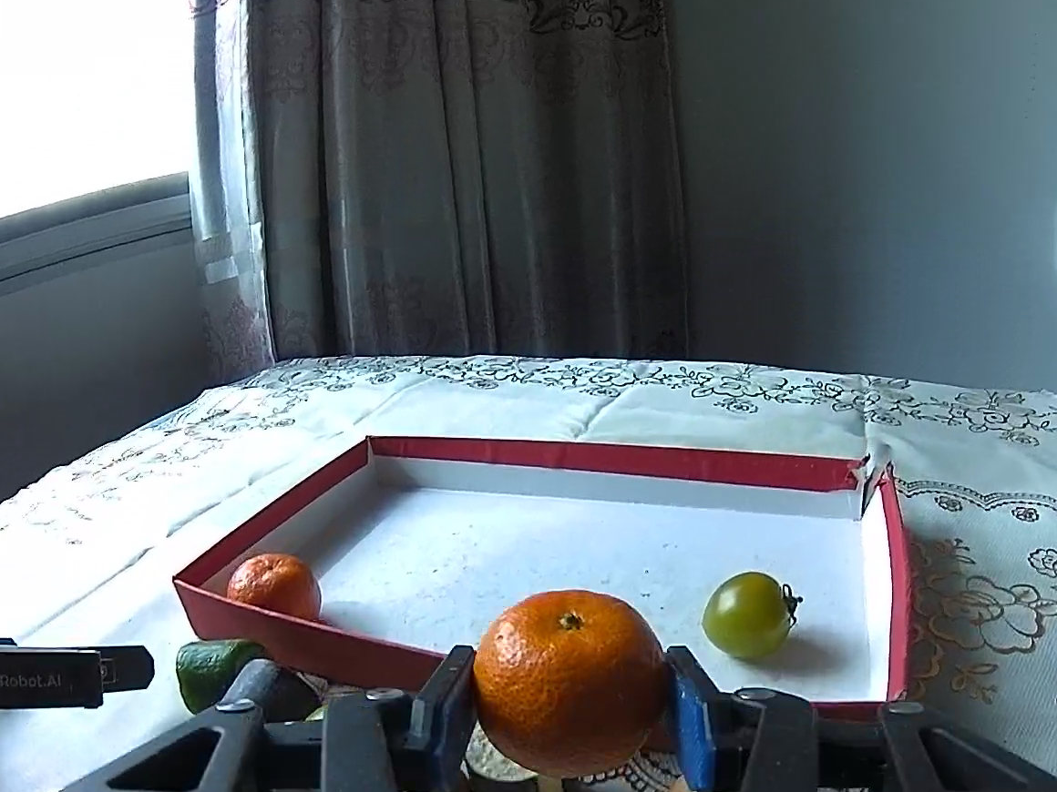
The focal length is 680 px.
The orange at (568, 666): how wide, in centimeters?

3.3

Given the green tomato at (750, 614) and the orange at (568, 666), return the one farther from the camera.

green tomato

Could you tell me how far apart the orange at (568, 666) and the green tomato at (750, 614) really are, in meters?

0.163

